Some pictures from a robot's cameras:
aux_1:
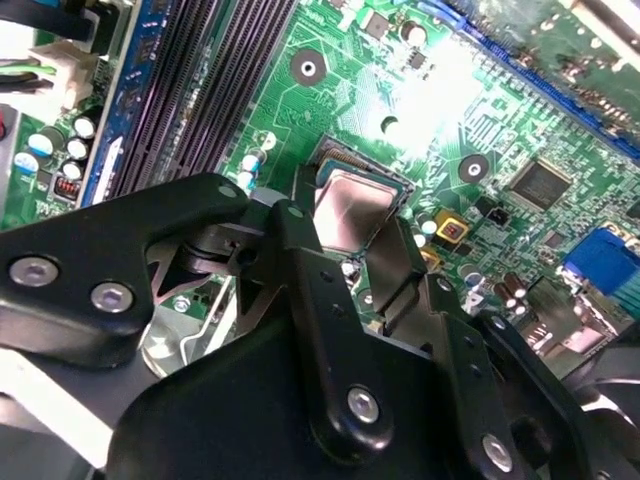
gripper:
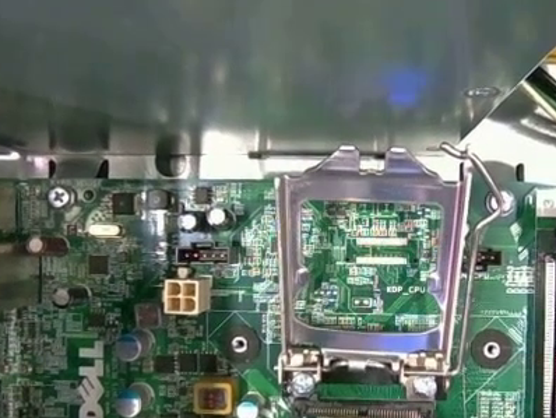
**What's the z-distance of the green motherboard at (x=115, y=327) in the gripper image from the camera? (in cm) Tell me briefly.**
Maybe 17.3 cm.

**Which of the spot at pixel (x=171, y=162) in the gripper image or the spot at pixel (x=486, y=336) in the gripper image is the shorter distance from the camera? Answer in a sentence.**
The nearer one is the spot at pixel (x=486, y=336) in the gripper image.

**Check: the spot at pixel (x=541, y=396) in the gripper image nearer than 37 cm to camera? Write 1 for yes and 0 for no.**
1

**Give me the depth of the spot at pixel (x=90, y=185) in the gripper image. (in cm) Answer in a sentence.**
Its depth is about 17.8 cm.

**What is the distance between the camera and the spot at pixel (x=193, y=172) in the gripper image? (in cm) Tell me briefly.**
17.8 cm.

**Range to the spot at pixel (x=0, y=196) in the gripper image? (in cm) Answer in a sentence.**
It's 17.3 cm away.

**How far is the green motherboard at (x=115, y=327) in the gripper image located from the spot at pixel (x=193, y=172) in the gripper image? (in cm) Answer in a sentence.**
I'd say 5.4 cm.

